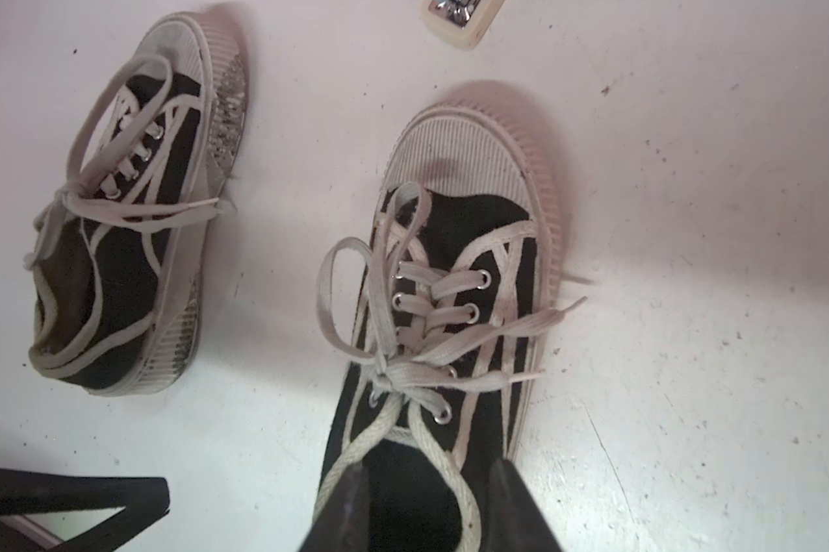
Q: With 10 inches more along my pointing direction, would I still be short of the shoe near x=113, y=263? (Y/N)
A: N.
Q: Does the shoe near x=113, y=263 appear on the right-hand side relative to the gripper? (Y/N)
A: N.
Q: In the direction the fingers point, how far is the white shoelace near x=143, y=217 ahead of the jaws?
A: Approximately 17.8 centimetres.
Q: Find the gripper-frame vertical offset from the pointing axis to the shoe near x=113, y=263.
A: Move 3.9 centimetres down.
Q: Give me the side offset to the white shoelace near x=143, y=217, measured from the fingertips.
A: It's 17.7 centimetres left.
